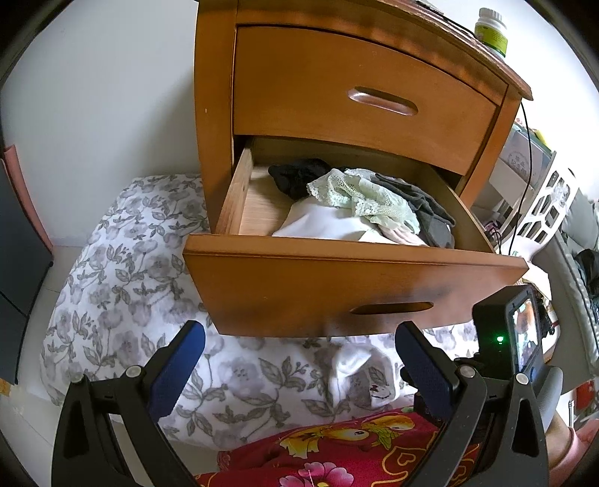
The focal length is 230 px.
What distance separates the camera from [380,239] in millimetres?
221

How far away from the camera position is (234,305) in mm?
191

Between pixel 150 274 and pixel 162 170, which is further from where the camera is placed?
pixel 162 170

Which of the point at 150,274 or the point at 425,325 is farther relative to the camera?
the point at 150,274

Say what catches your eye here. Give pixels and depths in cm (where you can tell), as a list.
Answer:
- pale green lace underwear [359,195]
- bottle [490,27]
- grey floral quilt [124,270]: 40.1 cm

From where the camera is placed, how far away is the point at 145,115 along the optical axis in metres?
0.484

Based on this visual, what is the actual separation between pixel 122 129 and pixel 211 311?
742 mm

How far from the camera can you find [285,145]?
1.224 feet

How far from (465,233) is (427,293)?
0.195m

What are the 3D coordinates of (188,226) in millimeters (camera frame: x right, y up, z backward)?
(-265, 74, -507)

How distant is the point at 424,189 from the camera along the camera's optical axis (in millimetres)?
407

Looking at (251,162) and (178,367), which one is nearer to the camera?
(178,367)

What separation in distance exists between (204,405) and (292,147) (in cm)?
45.5

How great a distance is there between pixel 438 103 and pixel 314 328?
334 millimetres

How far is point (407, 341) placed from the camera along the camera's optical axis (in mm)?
99

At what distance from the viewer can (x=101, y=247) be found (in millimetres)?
426

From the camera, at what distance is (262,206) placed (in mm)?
316

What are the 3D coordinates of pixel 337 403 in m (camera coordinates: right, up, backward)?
(0.061, -0.233, -0.308)
